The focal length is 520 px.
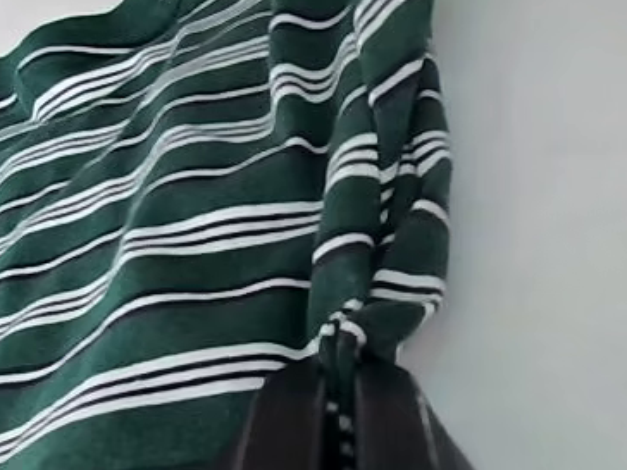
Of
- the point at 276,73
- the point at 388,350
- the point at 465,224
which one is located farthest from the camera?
the point at 276,73

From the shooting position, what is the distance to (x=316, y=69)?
17.7cm

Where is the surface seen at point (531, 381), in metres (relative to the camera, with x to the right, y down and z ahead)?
(0.045, 0.030, 0.104)

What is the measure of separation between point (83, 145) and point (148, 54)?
0.170 feet

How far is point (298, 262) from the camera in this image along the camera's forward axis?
0.397 ft

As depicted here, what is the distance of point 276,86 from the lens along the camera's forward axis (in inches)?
7.08

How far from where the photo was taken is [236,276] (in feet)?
0.416

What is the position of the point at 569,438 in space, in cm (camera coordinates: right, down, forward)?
(5.0, 3.9, 9.6)

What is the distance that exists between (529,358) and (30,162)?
0.644 ft

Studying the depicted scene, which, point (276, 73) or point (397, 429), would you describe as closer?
point (397, 429)

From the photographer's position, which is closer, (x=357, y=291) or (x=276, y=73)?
(x=357, y=291)

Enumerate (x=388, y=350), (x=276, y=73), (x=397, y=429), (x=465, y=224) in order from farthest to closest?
(x=276, y=73)
(x=465, y=224)
(x=388, y=350)
(x=397, y=429)

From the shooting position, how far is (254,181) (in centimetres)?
15.2

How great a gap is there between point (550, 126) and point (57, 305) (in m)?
0.144

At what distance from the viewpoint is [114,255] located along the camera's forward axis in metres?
0.152

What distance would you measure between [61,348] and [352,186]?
0.090 metres

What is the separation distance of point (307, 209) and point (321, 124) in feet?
0.106

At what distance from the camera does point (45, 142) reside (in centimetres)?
21.8

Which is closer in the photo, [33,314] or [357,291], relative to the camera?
[357,291]

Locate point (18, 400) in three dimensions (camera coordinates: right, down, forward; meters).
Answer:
(-0.078, 0.044, 0.135)

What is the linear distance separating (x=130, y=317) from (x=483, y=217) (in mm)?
92

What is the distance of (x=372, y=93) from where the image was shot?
0.475 feet

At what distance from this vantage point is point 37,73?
0.776ft
